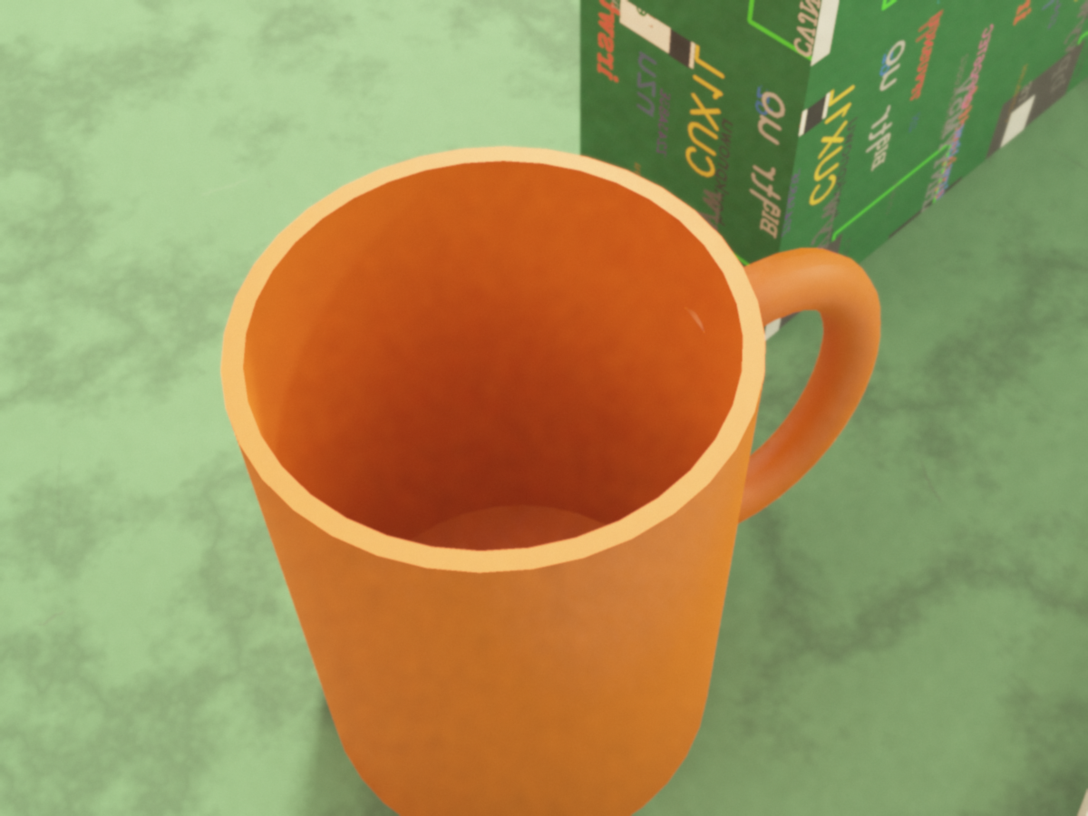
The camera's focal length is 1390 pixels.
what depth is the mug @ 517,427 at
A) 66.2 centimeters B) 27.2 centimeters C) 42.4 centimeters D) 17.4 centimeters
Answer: B) 27.2 centimeters
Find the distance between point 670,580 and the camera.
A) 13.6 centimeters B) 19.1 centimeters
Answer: B) 19.1 centimeters
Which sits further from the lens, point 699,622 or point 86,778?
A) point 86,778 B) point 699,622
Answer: A) point 86,778
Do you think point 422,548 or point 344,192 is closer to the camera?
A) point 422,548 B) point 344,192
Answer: A) point 422,548
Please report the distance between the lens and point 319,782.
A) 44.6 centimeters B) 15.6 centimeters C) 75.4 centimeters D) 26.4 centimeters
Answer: D) 26.4 centimeters
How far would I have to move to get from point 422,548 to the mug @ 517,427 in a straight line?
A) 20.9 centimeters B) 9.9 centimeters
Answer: B) 9.9 centimeters
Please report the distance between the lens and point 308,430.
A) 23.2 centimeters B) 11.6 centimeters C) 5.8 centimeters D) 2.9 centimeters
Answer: A) 23.2 centimeters
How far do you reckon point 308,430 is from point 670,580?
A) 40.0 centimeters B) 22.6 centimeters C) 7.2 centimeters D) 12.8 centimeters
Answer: C) 7.2 centimeters
